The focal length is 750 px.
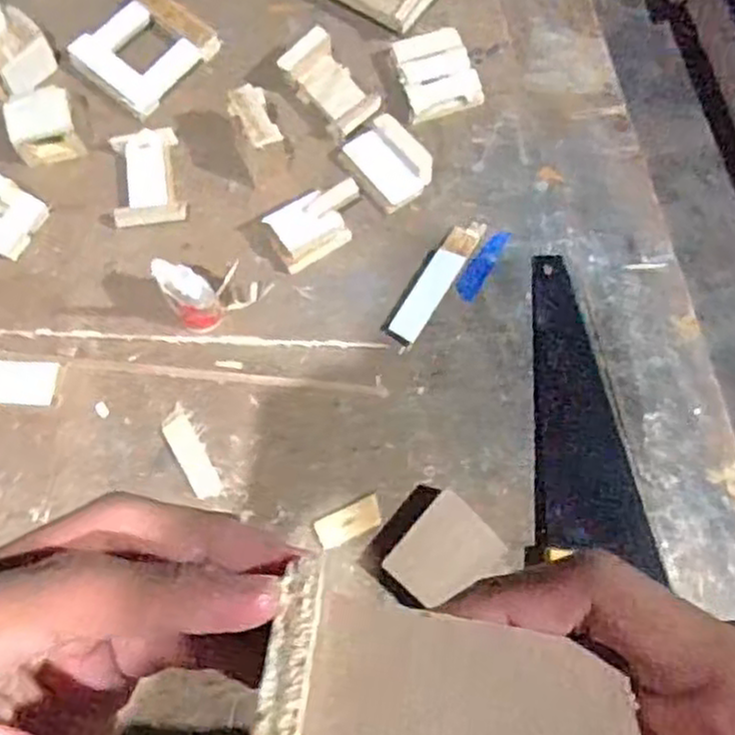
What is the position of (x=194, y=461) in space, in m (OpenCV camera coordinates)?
(-0.154, 0.083, 0.671)

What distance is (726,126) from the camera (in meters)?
1.717

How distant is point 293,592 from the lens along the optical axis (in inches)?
6.75

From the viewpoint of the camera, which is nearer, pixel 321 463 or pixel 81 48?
pixel 321 463

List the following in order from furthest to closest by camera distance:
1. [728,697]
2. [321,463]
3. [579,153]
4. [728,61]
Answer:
[728,61] → [579,153] → [321,463] → [728,697]

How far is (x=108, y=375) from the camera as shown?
2.283 feet

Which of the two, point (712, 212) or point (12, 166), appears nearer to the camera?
point (12, 166)

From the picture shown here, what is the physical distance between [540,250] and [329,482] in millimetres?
292

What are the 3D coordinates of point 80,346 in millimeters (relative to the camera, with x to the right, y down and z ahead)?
(-269, -19, 705)

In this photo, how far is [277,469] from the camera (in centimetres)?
67.1

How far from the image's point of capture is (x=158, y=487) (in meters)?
0.673

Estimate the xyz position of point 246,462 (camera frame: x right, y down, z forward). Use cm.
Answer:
(-10.8, 8.4, 67.2)

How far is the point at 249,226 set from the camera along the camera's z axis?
743 mm

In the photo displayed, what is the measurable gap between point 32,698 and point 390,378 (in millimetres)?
500

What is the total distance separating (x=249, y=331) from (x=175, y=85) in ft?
0.920

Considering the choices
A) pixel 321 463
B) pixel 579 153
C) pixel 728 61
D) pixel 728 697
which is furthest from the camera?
pixel 728 61

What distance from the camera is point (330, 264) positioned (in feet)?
2.380

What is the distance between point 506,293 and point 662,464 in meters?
0.203

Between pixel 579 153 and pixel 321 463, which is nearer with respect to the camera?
pixel 321 463

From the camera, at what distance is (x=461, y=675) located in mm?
164

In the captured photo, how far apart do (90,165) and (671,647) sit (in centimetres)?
73.9

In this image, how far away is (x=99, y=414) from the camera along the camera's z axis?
2.259 feet

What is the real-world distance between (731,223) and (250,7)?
1.302m
